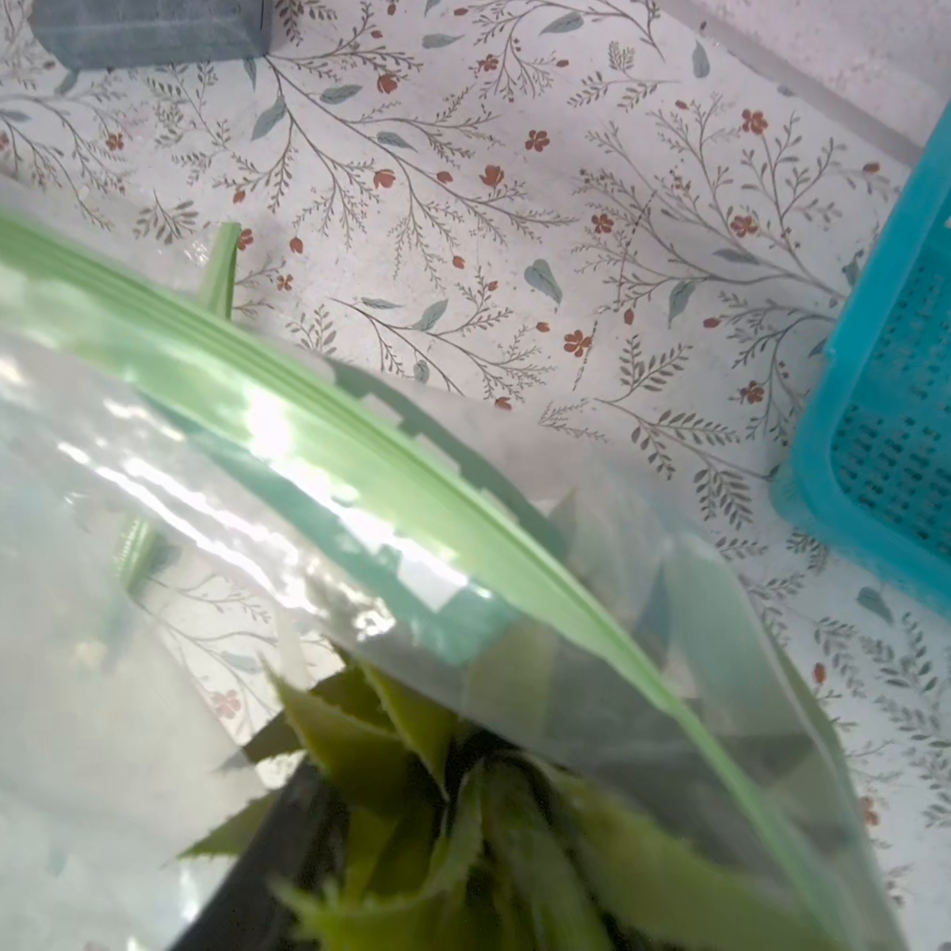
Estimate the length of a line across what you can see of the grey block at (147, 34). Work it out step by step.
Actual size ≈ 16.4 cm
Edges: (34, 34), (269, 34)
Size in the image = 269 - 34 = 235 px
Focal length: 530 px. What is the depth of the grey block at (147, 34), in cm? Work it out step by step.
Distance = focal length * actual size / size in the image = 530 * 16.4 / 235 = 37.0 cm
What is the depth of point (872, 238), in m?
0.343
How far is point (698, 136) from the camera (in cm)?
36.6
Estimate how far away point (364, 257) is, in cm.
36.1
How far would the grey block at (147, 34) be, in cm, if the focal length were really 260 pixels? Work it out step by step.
Distance = focal length * actual size / size in the image = 260 * 16.4 / 235 = 18.1 cm
